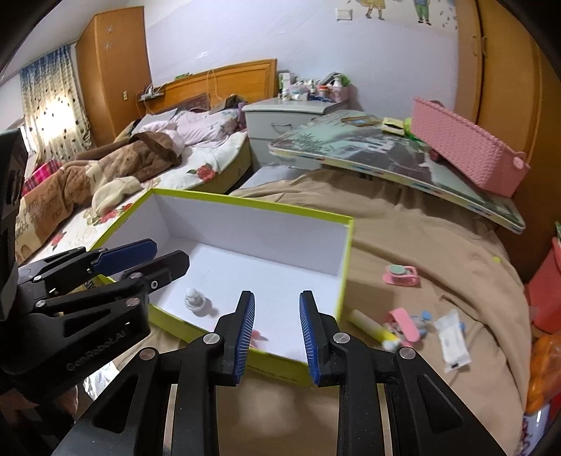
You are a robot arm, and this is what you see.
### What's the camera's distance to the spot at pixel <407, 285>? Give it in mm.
247

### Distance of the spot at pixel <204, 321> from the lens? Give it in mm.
229

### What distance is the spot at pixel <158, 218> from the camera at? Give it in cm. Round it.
30

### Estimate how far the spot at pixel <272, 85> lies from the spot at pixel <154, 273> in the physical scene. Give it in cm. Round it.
134

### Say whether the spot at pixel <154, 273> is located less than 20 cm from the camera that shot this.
yes

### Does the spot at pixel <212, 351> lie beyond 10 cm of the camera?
no

